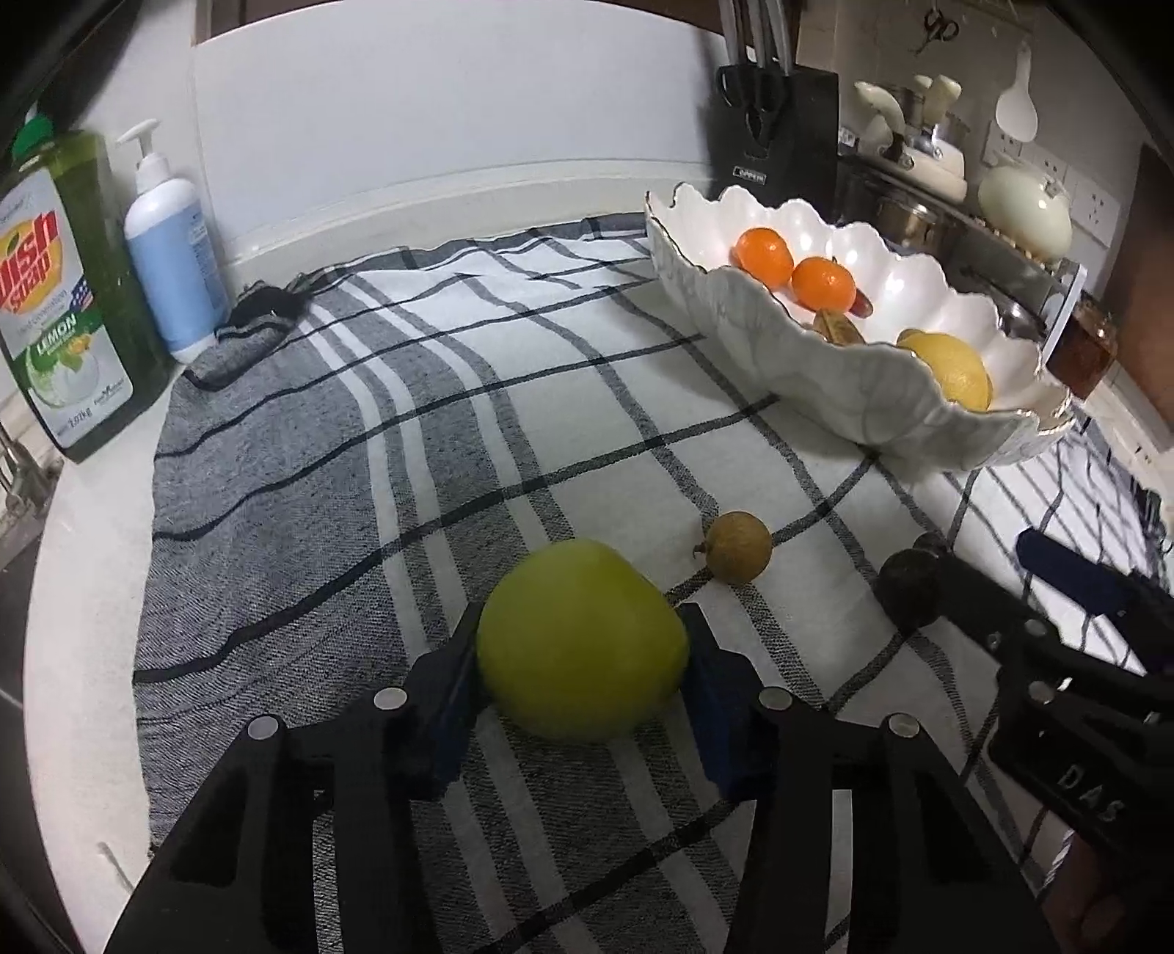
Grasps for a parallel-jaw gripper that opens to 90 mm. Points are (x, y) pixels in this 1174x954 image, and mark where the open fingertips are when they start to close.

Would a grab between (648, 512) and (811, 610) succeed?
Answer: Yes

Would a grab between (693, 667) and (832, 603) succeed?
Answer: No

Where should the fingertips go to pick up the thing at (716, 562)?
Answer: [[674, 525], [787, 594]]

